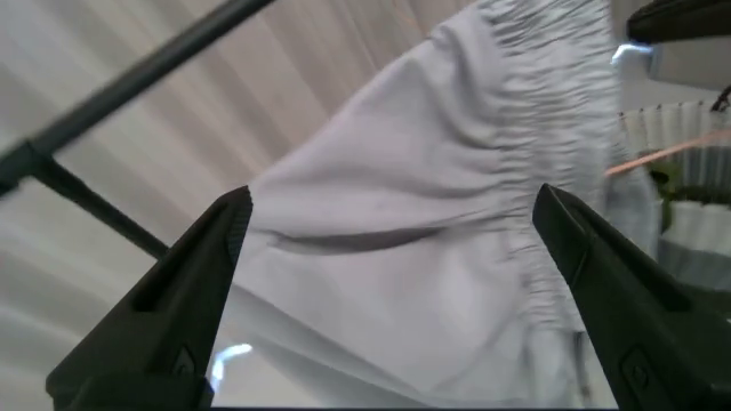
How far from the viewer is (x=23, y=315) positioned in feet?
3.410

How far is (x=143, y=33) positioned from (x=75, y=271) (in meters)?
0.699

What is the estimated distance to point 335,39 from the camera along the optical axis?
106.1cm

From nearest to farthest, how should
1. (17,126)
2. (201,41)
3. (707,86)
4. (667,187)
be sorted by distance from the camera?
1. (201,41)
2. (667,187)
3. (17,126)
4. (707,86)

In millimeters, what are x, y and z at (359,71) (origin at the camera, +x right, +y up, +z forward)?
(-9, 414, 1142)

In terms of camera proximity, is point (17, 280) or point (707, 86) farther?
point (707, 86)

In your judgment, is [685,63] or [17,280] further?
[685,63]

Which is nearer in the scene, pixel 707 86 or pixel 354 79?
pixel 354 79

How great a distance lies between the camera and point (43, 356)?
112.2 cm

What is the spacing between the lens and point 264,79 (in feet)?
3.394

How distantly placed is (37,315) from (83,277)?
0.533 feet

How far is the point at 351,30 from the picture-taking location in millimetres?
1065

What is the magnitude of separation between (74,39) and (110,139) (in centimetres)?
23.8

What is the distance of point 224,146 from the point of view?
3.538 feet

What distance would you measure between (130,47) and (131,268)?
0.645 m

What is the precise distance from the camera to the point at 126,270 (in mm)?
1123

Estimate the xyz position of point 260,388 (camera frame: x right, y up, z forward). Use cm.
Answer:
(-38.5, -70.0, 139.5)

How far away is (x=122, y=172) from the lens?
0.988m

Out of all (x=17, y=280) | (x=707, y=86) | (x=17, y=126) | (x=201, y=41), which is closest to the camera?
(x=201, y=41)

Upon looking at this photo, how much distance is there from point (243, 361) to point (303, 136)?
3.173ft

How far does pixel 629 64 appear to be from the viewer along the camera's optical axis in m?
1.597

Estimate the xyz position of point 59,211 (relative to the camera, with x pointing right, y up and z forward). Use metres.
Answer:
(-0.787, -0.018, 0.953)

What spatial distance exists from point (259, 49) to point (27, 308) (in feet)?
3.219
